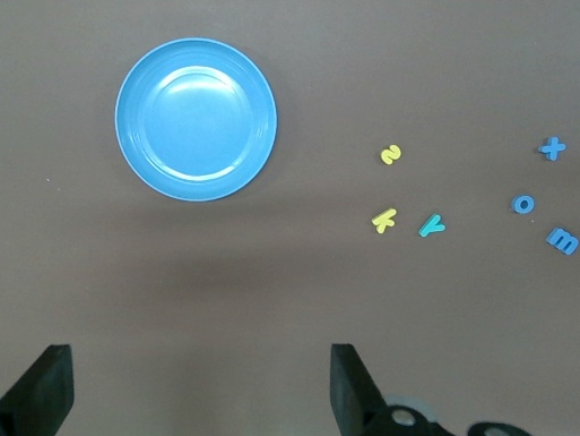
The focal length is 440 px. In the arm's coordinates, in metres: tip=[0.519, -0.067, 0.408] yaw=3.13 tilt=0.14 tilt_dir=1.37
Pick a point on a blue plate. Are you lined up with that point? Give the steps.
Blue plate: at (196, 118)
Spot straight below the gripper: (230, 166)
Gap right in the picture ≈ -0.042 m
Gap up in the picture ≈ 0.062 m
Picture right, in the arm's axes = (cos(yaw), sin(yaw)) = (cos(3.13), sin(3.13)) = (-1.000, 0.012)
Picture up, in the arm's axes = (-sin(yaw), cos(yaw)) = (-0.012, -1.000)
Move = gap right × picture right + gap up × picture up = -0.042 × (-1.000, 0.012) + 0.062 × (-0.012, -1.000) = (0.041, -0.063) m
Goal = tip + move = (0.519, -0.067) + (0.041, -0.063) = (0.560, -0.130) m
Distance to move = √(0.041² + (-0.063)²) = 0.075 m
Lined up (within 0.02 m)? 0.075 ≥ 0.02, so no
